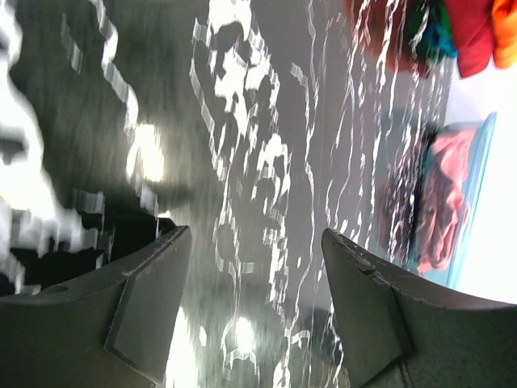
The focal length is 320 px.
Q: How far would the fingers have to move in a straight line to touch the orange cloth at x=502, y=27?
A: The Euclidean distance from the gripper fingertips to the orange cloth at x=502, y=27 is 17.0 in.
